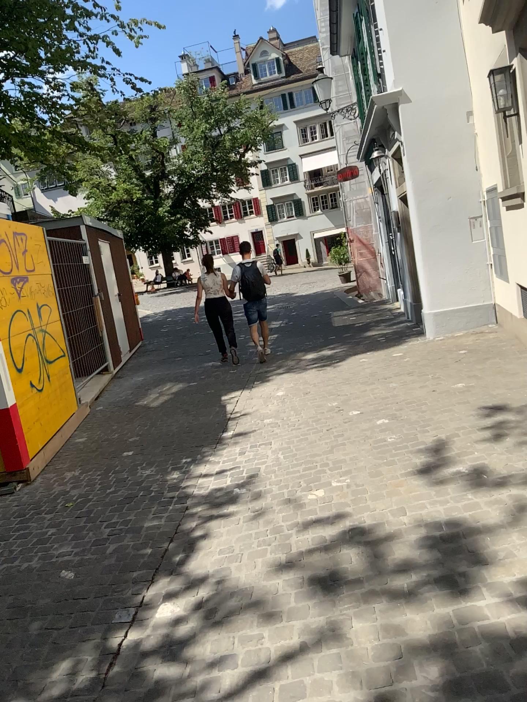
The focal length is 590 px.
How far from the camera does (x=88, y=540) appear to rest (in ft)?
11.2

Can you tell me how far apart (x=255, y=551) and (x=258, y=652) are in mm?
765

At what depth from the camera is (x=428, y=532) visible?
267 cm

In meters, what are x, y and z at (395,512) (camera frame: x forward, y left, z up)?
(2.94, -0.65, -0.82)

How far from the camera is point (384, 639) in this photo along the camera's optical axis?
206 centimetres

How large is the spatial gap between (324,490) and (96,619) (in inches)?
55.9

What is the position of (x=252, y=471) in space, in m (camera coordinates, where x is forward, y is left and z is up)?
(4.05, 0.08, -0.85)

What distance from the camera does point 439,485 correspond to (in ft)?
10.2

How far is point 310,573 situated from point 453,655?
80 centimetres

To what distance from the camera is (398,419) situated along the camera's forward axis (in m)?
4.31

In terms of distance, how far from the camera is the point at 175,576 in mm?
2855

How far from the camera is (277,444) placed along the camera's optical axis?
4504 millimetres

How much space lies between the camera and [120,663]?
2.29 m

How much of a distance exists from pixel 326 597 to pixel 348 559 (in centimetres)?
28

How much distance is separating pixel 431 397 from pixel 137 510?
7.79ft

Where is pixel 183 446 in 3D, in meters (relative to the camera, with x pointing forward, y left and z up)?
(4.91, 0.67, -0.82)

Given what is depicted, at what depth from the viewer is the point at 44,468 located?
15.9 ft
